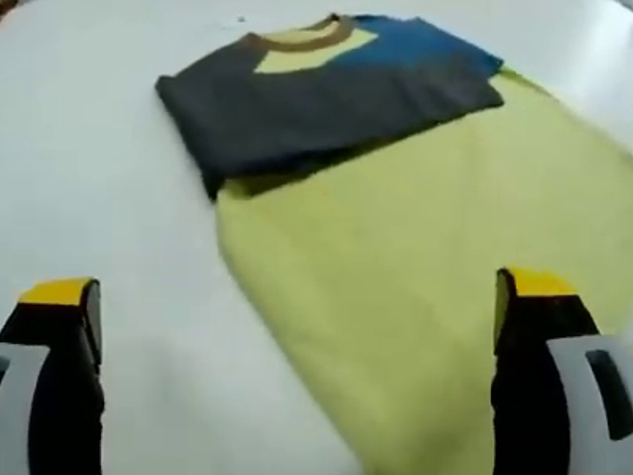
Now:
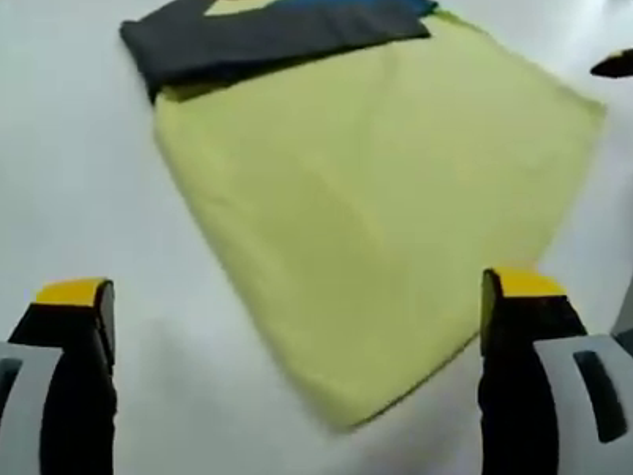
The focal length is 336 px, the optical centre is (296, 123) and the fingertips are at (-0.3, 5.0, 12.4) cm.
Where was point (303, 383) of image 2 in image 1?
out of view
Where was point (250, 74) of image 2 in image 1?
[326, 163]
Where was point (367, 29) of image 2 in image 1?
[442, 99]
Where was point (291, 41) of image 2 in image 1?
[364, 118]
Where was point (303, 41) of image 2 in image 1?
[378, 118]
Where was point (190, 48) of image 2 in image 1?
[249, 125]
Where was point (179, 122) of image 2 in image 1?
[250, 229]
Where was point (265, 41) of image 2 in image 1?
[336, 117]
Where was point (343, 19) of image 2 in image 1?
[415, 87]
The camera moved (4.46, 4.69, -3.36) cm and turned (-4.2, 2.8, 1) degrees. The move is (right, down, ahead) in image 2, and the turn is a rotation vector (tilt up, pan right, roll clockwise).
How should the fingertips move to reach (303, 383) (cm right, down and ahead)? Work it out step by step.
In image 1: out of view, so can't triangulate
Depth ≈ 10.9 cm
Right of the camera ≈ 0.3 cm
Down from the camera ≈ 10.8 cm
Offset = (right, down, depth) - fingertips = (0.3, 10.8, 10.9) - (-0.3, 5.0, 12.4) = (0.6, 5.8, -1.5) cm
Would the fingertips close on that exact spot? no
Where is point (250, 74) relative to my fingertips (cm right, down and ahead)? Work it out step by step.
In image 1: (326, 163)
Lens distortion: small
Without the rotation = (326, 163) rotated by (4.2, -2.8, -1) degrees = (310, 138)
Shift in y = 138 - 74 = 64 px
Pixels from centre = 138 - 123 = 15 px
Depth = (focal length × move down - pixels from centre × move ahead) / shift = (336 × 4.69 - 15 × (-3.36)) / 64 = (1575.84 - (-50.4)) / 64 = 1626.24 / 64 = 25.4 cm
Right of the camera = (x - centre x) × depth / focal length = (250 - 296) × 25.4 / 336 = -3.5 cm
Down from the camera = (y - centre y) × depth / focal length = (74 - 123) × 25.4 / 336 = -3.7 cm
Offset = (right, down, depth) - fingertips = (-3.5, -3.7, 25.4) - (-0.3, 5.0, 12.4) = (-3.2, -8.7, 13.0) cm
Would the fingertips close on that exact spot? no
